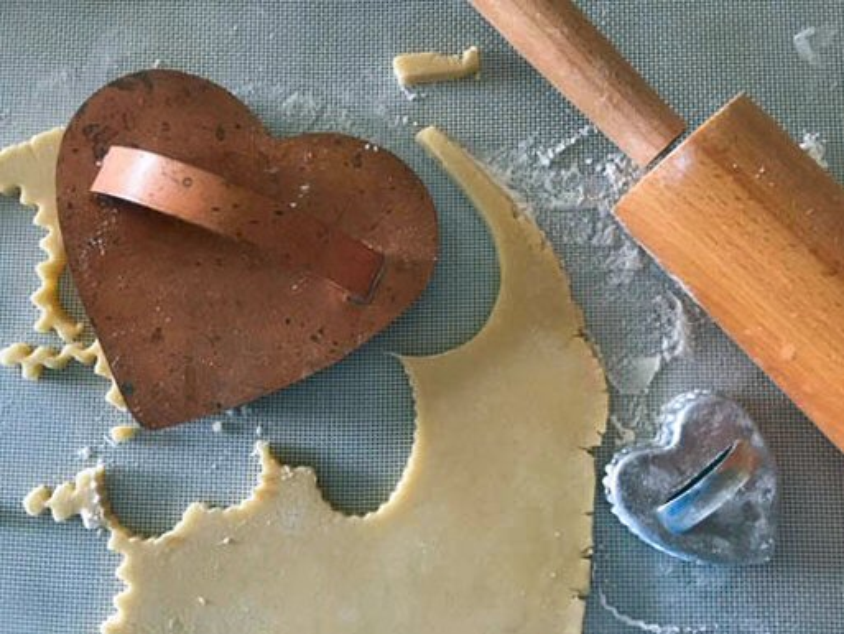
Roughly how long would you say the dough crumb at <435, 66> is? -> 3.2 centimeters
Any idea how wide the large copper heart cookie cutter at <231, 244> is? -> 13.1 centimeters
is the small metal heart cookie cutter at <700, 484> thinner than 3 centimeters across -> No
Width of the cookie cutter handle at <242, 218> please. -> 1.7 centimeters
